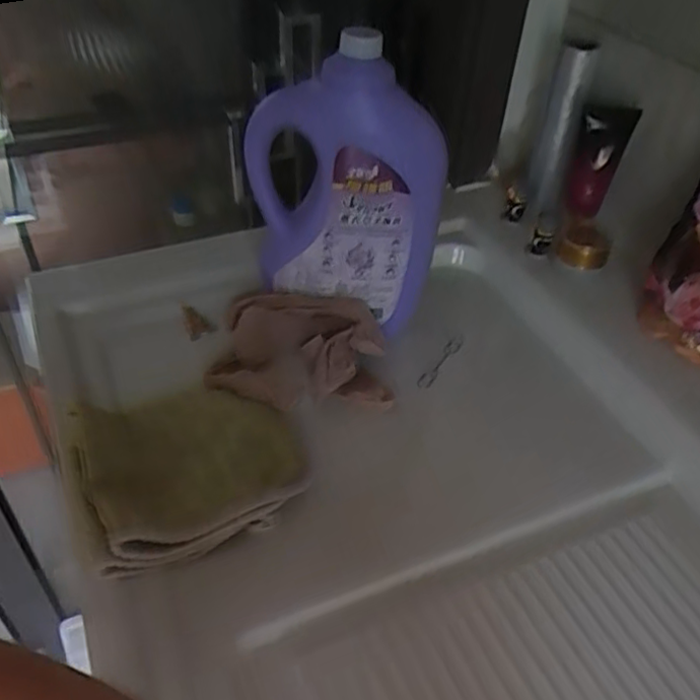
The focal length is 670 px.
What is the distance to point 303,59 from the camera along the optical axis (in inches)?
29.62

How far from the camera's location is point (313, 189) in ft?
1.999

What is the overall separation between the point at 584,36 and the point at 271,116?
0.369 metres

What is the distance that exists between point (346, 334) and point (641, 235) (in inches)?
13.22

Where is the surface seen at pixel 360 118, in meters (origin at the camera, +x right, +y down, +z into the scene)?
(0.009, -0.187, 0.539)

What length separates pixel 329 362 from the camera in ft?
1.966

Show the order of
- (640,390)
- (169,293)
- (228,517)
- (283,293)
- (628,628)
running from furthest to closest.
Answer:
(640,390) > (169,293) > (283,293) > (628,628) > (228,517)

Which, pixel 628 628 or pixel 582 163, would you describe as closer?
pixel 628 628

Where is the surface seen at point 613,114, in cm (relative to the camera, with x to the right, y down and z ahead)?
(28.0, -25.1, 70.8)

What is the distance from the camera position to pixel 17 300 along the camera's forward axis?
1533mm

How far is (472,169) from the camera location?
33.73 inches

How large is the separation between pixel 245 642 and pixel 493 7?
69.0cm

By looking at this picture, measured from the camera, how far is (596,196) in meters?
0.761

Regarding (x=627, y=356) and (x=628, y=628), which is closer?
(x=628, y=628)

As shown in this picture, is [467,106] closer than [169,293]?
No

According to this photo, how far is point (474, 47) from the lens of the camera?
30.21 inches

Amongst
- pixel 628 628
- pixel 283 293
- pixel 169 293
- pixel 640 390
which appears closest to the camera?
pixel 628 628

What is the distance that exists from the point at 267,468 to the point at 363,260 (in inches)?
8.25

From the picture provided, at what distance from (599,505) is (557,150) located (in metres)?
0.428

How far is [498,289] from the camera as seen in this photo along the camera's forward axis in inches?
31.74

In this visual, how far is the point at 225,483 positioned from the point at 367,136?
298 mm

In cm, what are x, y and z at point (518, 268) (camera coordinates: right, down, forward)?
(19.8, -9.6, 78.0)

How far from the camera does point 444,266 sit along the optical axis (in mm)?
791
